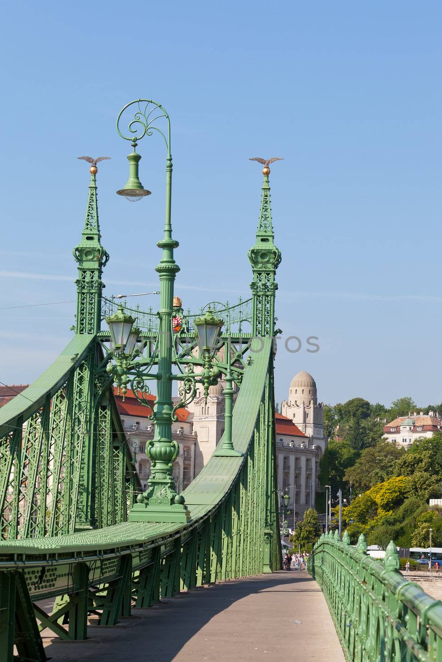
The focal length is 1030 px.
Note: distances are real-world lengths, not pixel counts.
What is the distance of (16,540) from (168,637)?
200 centimetres

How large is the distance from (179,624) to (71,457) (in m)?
16.2

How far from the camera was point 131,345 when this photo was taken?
58.1ft

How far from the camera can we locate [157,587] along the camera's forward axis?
15927mm

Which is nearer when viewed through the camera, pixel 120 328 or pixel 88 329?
pixel 120 328

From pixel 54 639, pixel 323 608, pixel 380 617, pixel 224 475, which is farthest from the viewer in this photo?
pixel 224 475

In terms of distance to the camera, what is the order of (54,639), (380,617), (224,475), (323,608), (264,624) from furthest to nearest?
(224,475) → (323,608) → (264,624) → (54,639) → (380,617)

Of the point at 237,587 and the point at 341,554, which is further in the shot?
the point at 237,587

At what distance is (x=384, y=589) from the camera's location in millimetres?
6355

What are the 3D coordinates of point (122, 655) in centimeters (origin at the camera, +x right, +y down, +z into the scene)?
(-93, 308, 973)

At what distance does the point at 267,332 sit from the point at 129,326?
14.0 meters

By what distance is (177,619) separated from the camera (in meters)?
13.3

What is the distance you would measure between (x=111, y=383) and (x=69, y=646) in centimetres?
2026

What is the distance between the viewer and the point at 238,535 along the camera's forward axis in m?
27.7

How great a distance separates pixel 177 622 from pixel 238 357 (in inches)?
737

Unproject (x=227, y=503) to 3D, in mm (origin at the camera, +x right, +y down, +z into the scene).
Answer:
(151, 4254, 25301)

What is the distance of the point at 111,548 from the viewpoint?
11.4 meters

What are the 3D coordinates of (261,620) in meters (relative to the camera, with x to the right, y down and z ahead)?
(0.52, 3.73, 13.22)

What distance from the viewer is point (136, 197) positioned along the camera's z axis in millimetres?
18140

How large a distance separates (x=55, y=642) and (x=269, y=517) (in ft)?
82.3

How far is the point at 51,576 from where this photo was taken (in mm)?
9300

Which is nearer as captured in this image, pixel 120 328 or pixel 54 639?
pixel 54 639

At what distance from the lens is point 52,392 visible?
24345 millimetres
